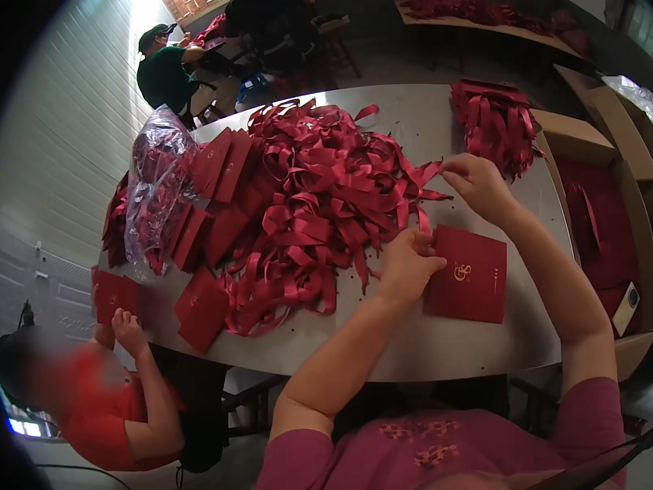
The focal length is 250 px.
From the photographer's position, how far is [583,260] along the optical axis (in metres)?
0.315

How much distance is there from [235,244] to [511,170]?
0.571 m

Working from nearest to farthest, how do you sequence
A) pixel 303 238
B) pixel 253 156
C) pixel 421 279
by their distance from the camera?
pixel 421 279
pixel 303 238
pixel 253 156

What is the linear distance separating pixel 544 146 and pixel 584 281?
44.9 cm

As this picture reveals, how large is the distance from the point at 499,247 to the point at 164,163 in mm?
799

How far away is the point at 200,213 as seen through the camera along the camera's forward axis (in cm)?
49.5

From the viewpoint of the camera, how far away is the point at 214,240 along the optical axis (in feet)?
1.602

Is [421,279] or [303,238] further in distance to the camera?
[303,238]

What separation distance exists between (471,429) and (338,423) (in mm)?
211

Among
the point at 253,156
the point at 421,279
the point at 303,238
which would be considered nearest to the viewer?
the point at 421,279

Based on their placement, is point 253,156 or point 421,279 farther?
point 253,156

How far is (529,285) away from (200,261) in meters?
0.653

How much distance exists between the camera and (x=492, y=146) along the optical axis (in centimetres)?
37.7

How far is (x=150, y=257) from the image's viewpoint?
1.858 feet

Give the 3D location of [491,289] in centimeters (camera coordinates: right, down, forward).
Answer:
(26.0, 6.9, 33.1)

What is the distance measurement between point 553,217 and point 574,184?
0.691 feet

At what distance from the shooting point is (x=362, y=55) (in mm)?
1590

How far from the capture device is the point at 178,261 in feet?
1.640

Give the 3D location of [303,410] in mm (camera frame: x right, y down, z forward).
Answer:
(-38, 220, 284)

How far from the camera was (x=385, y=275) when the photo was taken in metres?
0.313

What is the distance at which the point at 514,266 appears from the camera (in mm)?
338

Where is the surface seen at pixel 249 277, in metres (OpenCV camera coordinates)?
(-0.143, 0.059, 0.445)
